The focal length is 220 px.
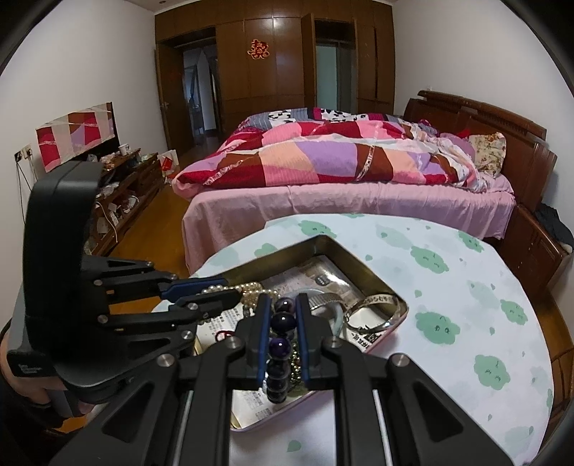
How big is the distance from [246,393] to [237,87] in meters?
3.384

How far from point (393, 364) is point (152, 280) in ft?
0.528

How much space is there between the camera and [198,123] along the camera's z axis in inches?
148.88

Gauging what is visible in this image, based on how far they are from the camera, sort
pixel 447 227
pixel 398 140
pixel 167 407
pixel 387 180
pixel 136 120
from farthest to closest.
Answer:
pixel 136 120 > pixel 398 140 > pixel 387 180 > pixel 447 227 > pixel 167 407

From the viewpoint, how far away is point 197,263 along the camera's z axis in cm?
94.7

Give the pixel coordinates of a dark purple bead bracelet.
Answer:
[282, 337]

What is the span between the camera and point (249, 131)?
4.558 feet

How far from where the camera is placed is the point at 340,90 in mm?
2986

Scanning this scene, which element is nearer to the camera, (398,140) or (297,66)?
(398,140)

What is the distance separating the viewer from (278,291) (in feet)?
0.869

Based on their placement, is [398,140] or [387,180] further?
[398,140]

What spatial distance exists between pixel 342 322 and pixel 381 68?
369.7 cm

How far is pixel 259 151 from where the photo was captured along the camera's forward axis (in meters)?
0.902

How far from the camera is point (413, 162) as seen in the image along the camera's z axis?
2.893ft

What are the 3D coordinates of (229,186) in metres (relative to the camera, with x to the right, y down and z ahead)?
(-0.199, -0.229, 0.834)

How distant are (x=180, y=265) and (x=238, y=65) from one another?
284.0cm

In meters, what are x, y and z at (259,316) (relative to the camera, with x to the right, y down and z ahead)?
(-0.009, 0.034, 0.099)

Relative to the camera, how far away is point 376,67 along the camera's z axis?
223.3 cm
